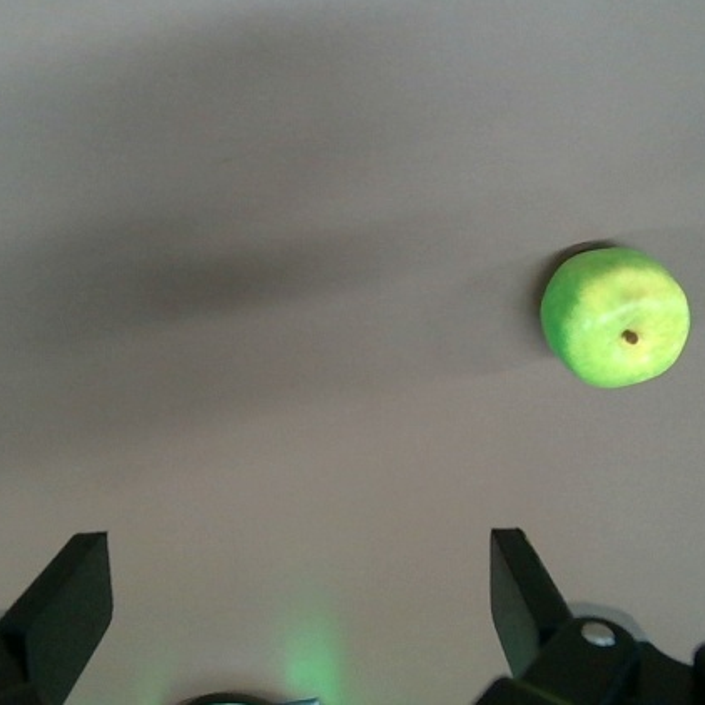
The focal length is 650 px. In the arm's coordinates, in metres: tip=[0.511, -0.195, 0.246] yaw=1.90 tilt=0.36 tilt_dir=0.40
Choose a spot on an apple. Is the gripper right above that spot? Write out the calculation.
Apple: pixel (615, 319)
Where the gripper would land: (307, 214)
Offset right in the image ≈ 0.169 m
Offset up in the image ≈ -0.044 m
Image right, in the arm's axes = (cos(yaw), sin(yaw)) = (cos(1.90), sin(1.90)) = (-0.323, 0.946)
Image up, in the arm's axes = (-sin(yaw), cos(yaw)) = (-0.946, -0.323)
Move = offset right × image right + offset up × image up = 0.169 × (-0.323, 0.946) + (-0.044) × (-0.946, -0.323) = (-0.013, 0.174) m
Target = tip + move = (0.511, -0.195) + (-0.013, 0.174) = (0.498, -0.021) m
Length of the move = √((-0.013)² + 0.174²) = 0.174 m
Lined up (within 0.02 m)? 0.174 ≥ 0.02, so no
